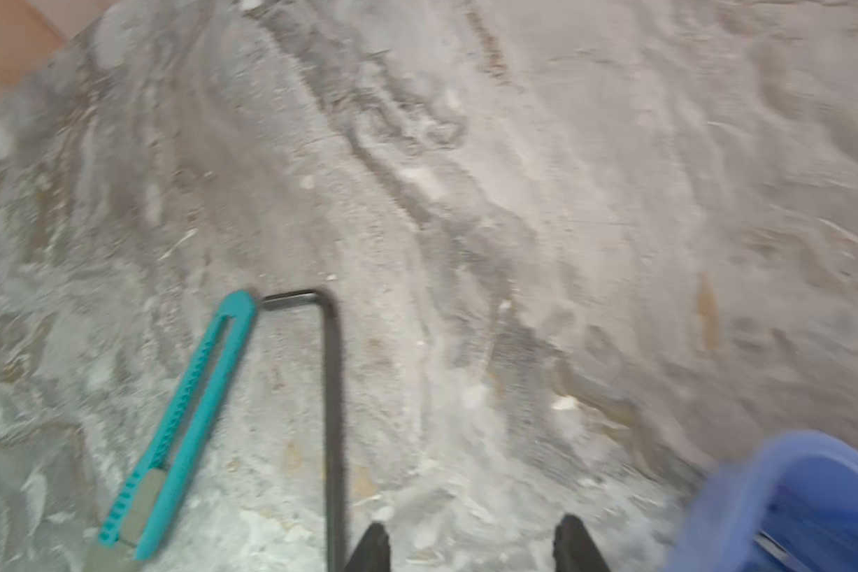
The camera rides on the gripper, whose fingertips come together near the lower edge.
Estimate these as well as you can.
How far ahead of your fingertips is the teal utility knife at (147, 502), counting only the way the gripper faces? [cm] -> Roughly 11.4 cm ahead of the tips.
If I wanted my jaws lined up with the teal utility knife, how far would I slide sideways? [cm] -> Around 16.6 cm to the left.
